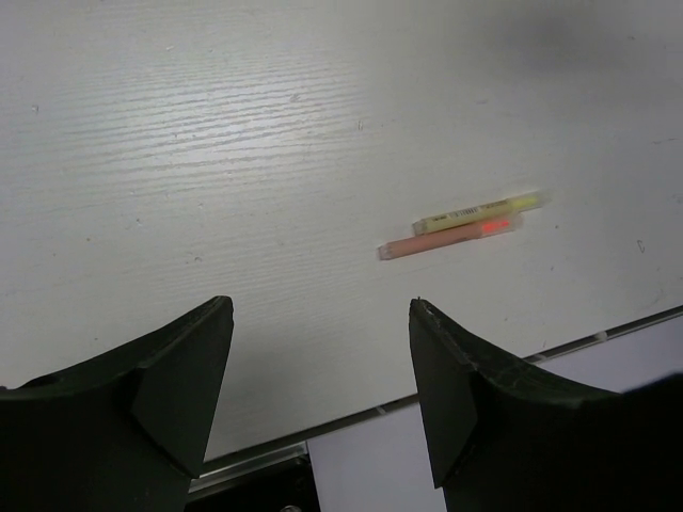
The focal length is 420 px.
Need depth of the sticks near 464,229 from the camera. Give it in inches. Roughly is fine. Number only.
12

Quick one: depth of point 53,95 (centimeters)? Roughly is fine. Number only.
24

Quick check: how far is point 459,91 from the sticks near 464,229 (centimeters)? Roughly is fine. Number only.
10

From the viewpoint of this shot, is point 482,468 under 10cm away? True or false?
true

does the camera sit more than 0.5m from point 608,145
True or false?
false

